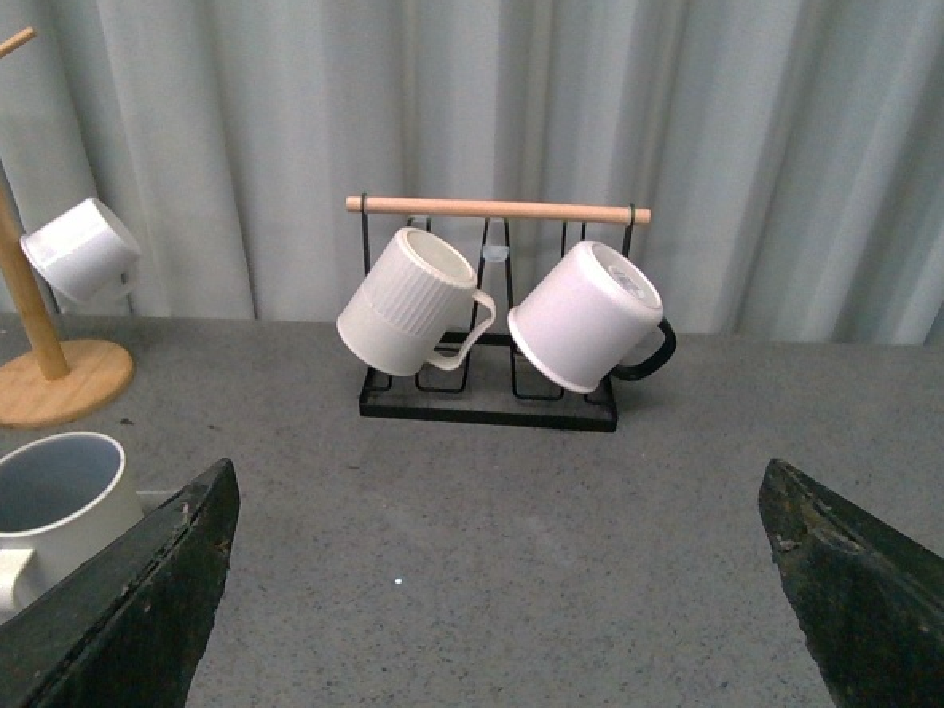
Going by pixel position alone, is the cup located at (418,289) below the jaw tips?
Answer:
No
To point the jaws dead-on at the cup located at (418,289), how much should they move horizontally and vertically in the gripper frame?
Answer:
Left by 2.2 centimetres, then down by 14.0 centimetres
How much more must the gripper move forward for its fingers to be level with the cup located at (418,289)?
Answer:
35.2 centimetres
